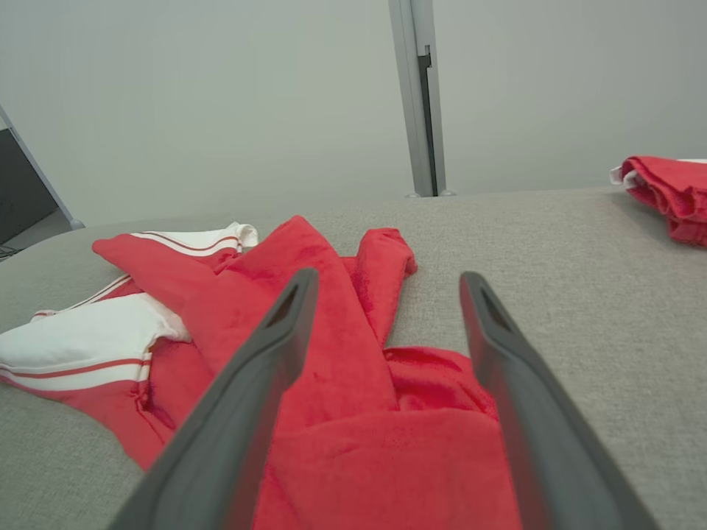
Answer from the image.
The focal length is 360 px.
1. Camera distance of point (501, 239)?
From where the picture was taken, point (501, 239) is about 11.6 in away.
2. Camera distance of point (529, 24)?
From where the picture was taken, point (529, 24) is about 19.6 in away.
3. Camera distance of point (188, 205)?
From where the picture was taken, point (188, 205) is about 35.7 in away.
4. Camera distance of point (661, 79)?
From where the picture was taken, point (661, 79) is about 18.8 in away.
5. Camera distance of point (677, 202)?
From where the picture was taken, point (677, 202) is about 9.0 in away.
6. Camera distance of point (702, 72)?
From where the picture was taken, point (702, 72) is about 17.9 in away.
